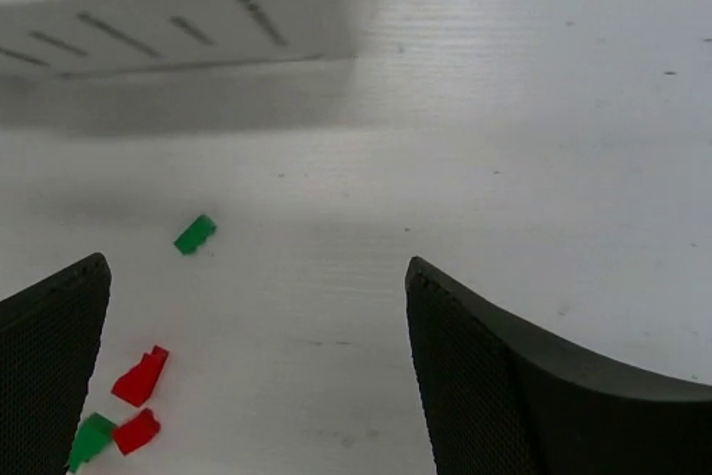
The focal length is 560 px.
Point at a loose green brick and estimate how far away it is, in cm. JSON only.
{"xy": [194, 234], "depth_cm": 31.4}
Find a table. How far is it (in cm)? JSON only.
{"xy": [537, 142], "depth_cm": 28.1}
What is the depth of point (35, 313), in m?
0.105
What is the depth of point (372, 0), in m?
0.293
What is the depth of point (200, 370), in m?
0.325
